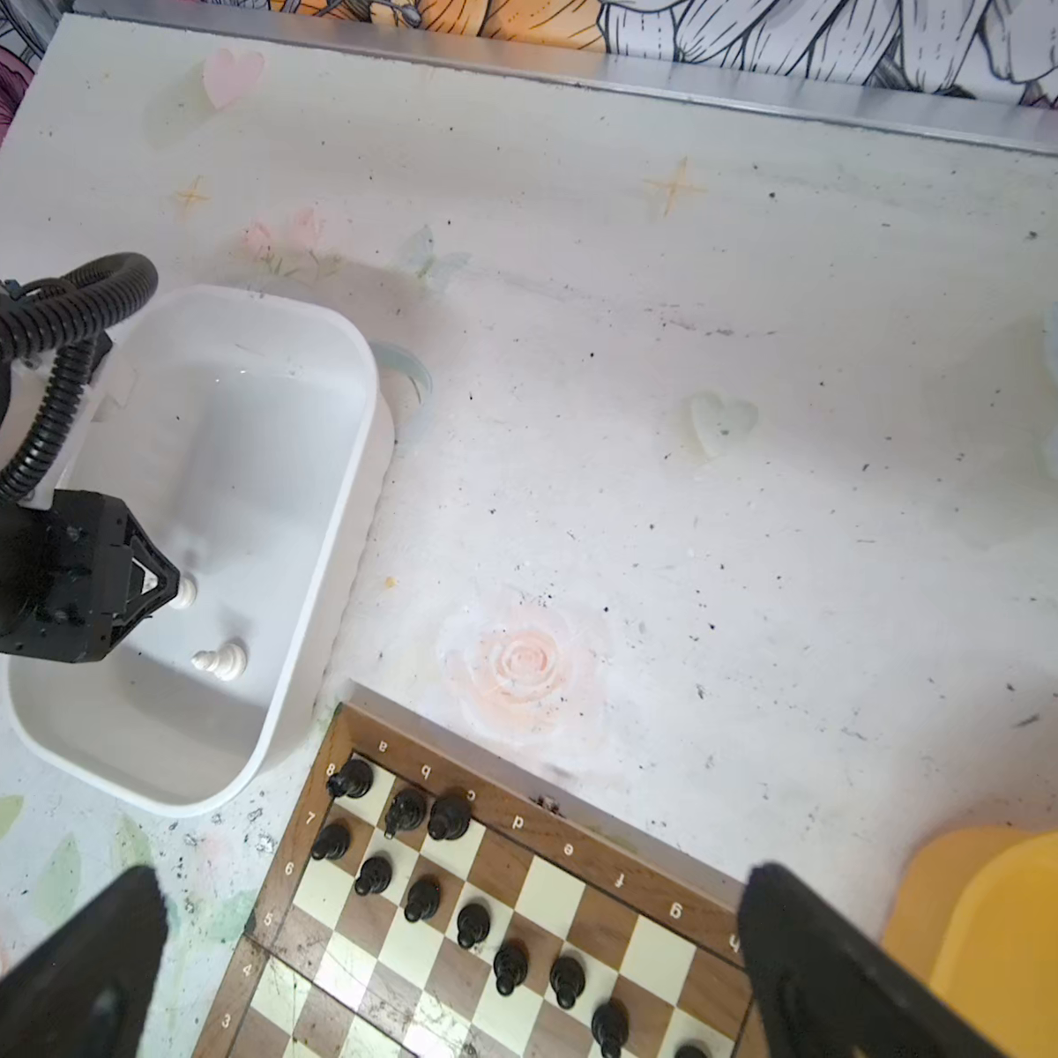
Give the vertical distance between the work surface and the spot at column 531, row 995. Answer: about 1.6 centimeters
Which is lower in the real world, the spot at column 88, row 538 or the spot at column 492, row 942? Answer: the spot at column 492, row 942
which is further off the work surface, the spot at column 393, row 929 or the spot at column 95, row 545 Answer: the spot at column 95, row 545
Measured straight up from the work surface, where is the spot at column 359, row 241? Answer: about 0.0 centimeters
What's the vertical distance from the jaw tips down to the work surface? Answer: about 22.0 centimeters
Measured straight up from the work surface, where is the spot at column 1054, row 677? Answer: about 0.0 centimeters
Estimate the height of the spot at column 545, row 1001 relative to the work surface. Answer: about 1.6 centimeters
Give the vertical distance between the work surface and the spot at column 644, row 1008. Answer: about 1.6 centimeters
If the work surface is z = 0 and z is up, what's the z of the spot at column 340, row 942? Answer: about 1.6 centimeters
